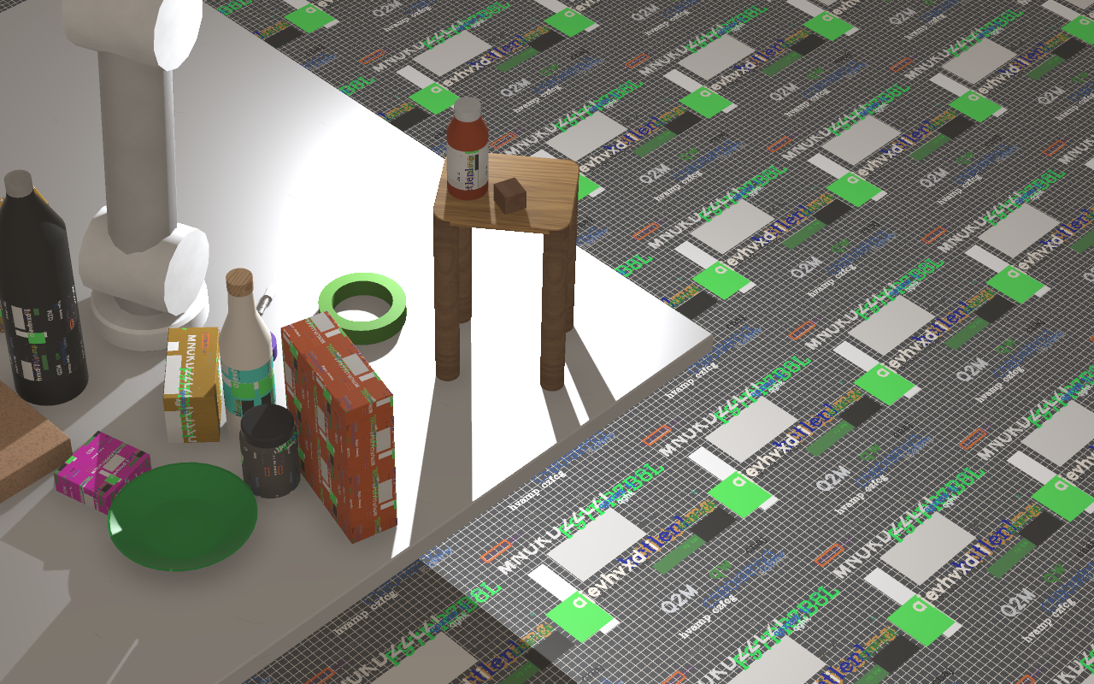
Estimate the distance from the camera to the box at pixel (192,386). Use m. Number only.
2.73
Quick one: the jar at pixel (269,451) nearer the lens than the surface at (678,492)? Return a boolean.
True
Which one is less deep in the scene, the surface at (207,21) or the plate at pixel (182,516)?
plate at pixel (182,516)
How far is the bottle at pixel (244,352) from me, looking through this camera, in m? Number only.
2.68
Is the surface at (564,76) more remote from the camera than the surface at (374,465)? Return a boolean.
True
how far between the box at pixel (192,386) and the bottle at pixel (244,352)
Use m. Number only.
0.10
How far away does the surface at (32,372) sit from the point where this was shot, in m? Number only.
2.78
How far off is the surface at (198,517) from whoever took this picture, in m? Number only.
2.68
